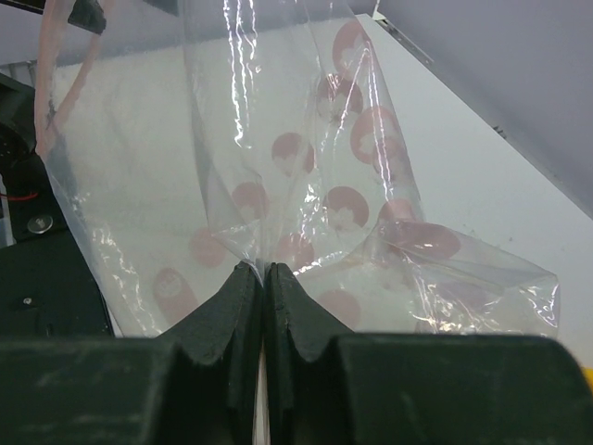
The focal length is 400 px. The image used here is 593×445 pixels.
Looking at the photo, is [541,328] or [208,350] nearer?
[208,350]

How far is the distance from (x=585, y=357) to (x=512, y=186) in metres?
0.273

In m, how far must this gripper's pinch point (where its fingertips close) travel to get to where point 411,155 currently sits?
0.581

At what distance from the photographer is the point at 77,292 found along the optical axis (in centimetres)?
45.4

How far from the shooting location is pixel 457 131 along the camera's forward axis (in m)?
0.733

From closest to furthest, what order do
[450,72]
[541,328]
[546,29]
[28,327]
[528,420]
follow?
[528,420], [28,327], [541,328], [546,29], [450,72]

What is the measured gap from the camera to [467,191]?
0.646 metres

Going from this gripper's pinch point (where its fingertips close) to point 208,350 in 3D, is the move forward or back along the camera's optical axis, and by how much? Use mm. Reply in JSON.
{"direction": "back", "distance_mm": 79}

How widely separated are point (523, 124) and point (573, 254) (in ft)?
0.861

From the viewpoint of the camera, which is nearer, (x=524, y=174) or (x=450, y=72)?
(x=524, y=174)

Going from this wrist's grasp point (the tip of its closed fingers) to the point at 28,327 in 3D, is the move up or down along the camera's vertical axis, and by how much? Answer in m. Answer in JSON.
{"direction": "down", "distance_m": 0.098}

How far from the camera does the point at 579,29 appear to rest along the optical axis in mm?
617

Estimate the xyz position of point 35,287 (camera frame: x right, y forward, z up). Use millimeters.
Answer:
(-306, 449, -77)

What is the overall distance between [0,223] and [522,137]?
0.845 m

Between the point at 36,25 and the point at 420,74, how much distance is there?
717 millimetres

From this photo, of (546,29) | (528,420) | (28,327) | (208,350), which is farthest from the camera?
(546,29)

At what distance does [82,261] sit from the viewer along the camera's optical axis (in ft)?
1.566

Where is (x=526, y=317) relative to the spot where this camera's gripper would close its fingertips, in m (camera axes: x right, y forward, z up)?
(0.299, 0.368, -0.100)

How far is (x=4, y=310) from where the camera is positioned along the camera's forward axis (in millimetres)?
428

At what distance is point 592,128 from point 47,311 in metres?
0.805

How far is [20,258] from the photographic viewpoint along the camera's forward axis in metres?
0.468

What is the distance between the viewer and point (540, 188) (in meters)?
0.675

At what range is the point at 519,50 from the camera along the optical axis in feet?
2.323

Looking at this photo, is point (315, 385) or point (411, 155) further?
point (411, 155)

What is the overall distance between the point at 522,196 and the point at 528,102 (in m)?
0.186

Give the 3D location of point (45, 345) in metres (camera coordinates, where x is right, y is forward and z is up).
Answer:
(-0.021, 0.033, -0.010)

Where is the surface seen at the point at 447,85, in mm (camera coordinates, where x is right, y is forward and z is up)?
(306, 839, 279)
